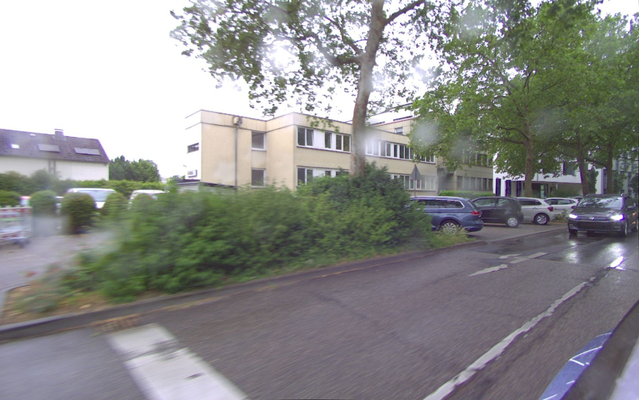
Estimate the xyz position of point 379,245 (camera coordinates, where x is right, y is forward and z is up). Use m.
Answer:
(1.60, 8.27, -1.18)

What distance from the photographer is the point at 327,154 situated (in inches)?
988

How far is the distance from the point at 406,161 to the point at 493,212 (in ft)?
52.1

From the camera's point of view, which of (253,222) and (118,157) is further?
(118,157)

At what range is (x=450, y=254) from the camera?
854 cm

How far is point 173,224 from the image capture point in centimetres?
511

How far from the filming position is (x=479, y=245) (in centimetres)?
1029

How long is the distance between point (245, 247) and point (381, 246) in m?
3.45

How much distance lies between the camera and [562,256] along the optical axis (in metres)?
8.02

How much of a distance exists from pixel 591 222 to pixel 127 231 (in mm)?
15666

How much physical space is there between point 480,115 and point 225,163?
16.9m

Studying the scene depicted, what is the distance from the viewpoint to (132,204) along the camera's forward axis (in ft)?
21.9

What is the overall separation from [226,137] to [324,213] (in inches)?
711

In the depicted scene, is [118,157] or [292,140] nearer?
[292,140]

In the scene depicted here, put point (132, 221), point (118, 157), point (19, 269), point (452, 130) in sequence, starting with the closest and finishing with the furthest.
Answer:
point (132, 221)
point (19, 269)
point (452, 130)
point (118, 157)

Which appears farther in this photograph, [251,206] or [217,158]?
[217,158]

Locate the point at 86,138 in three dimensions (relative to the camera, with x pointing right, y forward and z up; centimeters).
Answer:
(-3521, 5079, 852)

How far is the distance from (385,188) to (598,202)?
12321 millimetres

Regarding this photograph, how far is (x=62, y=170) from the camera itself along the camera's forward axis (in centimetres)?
4370

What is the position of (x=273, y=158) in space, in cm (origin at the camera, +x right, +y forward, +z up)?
(-318, 2517, 277)

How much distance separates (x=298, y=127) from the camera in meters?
23.5

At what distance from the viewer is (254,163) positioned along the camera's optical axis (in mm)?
25278

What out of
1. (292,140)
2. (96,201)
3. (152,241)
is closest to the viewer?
(152,241)
